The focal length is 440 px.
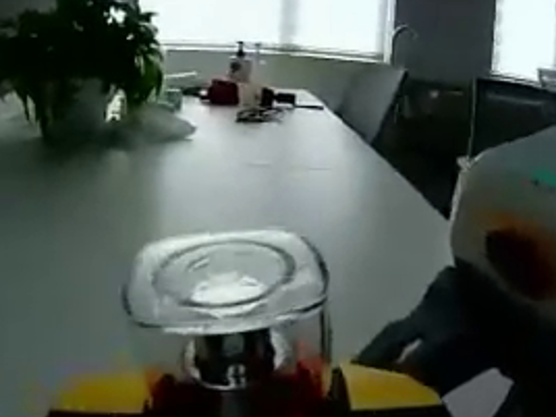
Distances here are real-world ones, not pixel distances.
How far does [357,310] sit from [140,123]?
661 millimetres

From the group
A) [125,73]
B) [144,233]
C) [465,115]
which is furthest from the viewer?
[465,115]

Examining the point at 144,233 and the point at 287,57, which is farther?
the point at 287,57

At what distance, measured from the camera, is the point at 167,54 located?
2.16m

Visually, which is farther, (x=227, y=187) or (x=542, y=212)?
(x=227, y=187)

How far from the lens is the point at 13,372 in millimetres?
237

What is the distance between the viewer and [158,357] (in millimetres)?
84

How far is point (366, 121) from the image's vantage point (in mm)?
1069

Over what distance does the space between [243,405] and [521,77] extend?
2.88 metres

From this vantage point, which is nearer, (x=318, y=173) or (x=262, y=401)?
(x=262, y=401)

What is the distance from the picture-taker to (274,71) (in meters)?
2.23

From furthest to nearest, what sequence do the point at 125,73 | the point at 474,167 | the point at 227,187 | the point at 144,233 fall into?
1. the point at 125,73
2. the point at 227,187
3. the point at 144,233
4. the point at 474,167

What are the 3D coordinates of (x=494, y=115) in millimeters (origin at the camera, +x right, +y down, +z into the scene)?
(912, -370, 1638)

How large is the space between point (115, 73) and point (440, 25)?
203.0 centimetres

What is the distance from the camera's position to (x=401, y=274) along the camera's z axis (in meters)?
0.41

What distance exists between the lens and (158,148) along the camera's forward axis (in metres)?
0.77

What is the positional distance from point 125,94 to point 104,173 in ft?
0.93

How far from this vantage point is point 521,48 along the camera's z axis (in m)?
2.29

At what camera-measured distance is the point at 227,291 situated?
88mm

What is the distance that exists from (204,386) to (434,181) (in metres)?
2.27

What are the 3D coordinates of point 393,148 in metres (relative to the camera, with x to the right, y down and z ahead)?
(0.575, -0.292, 2.112)

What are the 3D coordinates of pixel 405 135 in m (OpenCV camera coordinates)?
(0.640, -0.353, 2.099)

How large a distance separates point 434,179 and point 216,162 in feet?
5.71
